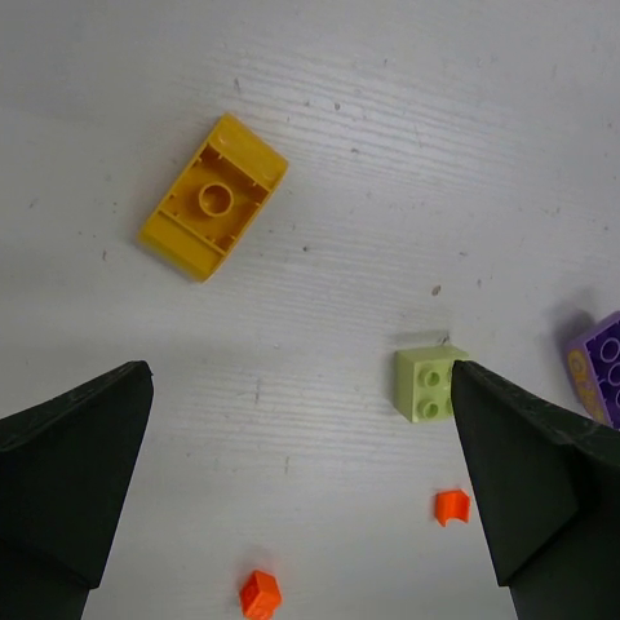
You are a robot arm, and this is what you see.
Question: Seen from the camera, to align the gripper with the pale green brick @ 421,368, should I move the pale green brick @ 421,368 right or left?
Answer: left

Question: Which word, left or right, makes 'the pale green brick @ 421,368 is not to the ___ of the gripper' false from the camera's view?
Answer: right

